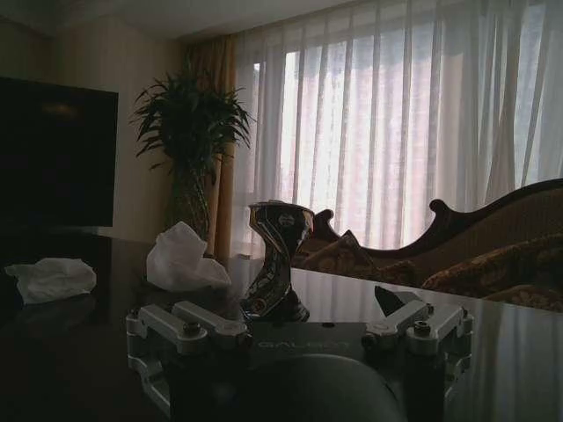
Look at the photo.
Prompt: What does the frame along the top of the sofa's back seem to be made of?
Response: Dark carved wood

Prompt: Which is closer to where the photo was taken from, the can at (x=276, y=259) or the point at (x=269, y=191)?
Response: can at (x=276, y=259)

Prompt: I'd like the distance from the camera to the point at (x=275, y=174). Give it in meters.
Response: 2.72

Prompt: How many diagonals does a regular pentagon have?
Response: A regular pentagon has five diagonals.

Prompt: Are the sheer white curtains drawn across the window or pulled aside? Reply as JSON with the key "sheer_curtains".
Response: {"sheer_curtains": "drawn across"}

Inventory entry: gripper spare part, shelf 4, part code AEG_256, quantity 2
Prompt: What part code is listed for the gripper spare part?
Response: The part code listed is AEG_256.

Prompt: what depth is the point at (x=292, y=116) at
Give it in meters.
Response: 2.64

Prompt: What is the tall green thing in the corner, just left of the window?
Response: A leafy houseplant

